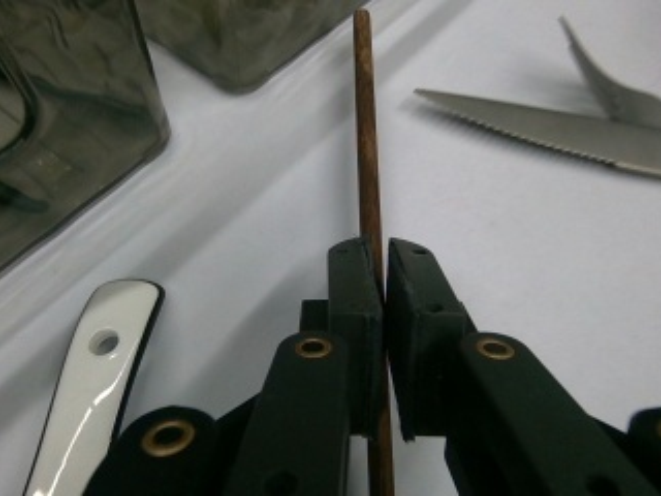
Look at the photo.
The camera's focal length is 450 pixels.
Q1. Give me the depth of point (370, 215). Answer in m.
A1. 0.112

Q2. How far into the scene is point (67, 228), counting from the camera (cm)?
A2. 12.5

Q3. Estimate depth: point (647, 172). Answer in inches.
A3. 5.9

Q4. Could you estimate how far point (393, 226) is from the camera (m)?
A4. 0.136

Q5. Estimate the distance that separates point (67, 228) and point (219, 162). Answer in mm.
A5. 47

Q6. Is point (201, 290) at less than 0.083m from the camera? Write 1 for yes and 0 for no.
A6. 0

